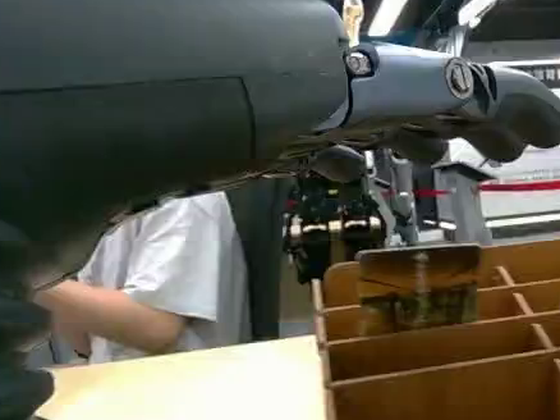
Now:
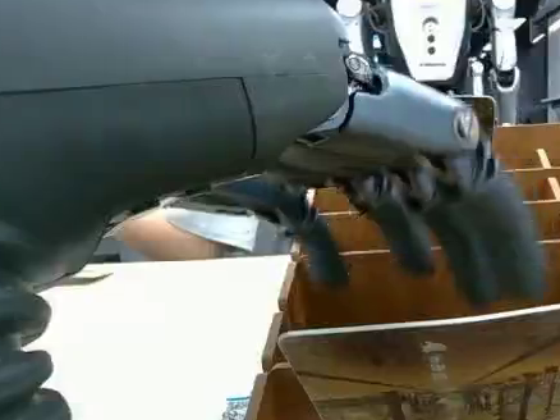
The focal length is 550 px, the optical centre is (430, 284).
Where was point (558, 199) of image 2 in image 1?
[527, 313]
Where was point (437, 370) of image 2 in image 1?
out of view
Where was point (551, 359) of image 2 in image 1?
out of view
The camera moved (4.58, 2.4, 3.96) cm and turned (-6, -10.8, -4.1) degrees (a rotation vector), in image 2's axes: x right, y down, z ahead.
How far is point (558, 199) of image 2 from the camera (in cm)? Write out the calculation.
Same point in image 1: (527, 313)
Lens distortion: small
Without the rotation = (527, 313) rotated by (6, 10.8, 4.1) degrees = (638, 266)
Parallax in x = 638 - 558 = 80 px
Pixels from centre = 638 - 430 = 208 px
Depth = (focal length × move right - pixels from centre × move ahead) / parallax = (550 × 4.58 - 208 × 3.96) / 80 = (2519 - 823.68) / 80 = 1695.32 / 80 = 21.2 cm
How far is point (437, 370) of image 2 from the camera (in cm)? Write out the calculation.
Same point in image 1: out of view, so can't triangulate
Depth by eye ≈ 10.2 cm
